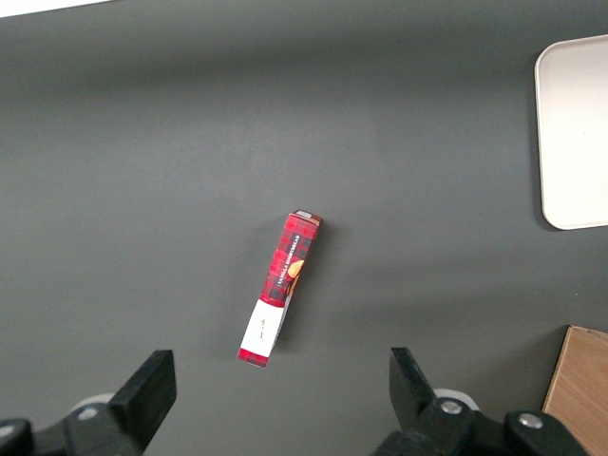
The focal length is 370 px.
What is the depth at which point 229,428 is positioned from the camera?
604 millimetres

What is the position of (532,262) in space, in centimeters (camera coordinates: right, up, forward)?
(33.9, -4.5, 55.0)

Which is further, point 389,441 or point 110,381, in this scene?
point 110,381

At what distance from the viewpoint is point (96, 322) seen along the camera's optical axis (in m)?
0.591

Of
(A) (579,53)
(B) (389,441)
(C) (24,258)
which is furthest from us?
(C) (24,258)

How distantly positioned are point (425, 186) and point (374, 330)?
23.2 centimetres

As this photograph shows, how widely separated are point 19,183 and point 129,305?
0.255 meters

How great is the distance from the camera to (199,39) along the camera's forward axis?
1.769 ft

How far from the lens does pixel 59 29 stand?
1.790 ft

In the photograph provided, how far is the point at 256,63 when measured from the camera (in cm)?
53.8

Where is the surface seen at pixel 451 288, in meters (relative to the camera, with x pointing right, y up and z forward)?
(0.221, -0.084, 0.559)

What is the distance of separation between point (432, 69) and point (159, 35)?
40.4cm

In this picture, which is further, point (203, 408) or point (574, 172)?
point (203, 408)

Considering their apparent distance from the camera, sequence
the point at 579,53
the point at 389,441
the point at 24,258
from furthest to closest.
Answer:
the point at 24,258 → the point at 579,53 → the point at 389,441

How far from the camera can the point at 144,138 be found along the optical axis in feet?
1.829

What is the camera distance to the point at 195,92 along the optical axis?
54.7 cm

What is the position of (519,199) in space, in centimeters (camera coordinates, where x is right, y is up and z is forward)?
(31.3, 4.9, 54.1)

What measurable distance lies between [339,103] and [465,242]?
0.280 m

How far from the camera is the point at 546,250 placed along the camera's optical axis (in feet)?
1.796

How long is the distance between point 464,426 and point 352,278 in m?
0.477

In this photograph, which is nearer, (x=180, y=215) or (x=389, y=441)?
(x=389, y=441)

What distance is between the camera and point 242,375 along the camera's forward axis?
0.591 metres

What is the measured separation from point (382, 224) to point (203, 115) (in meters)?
0.314
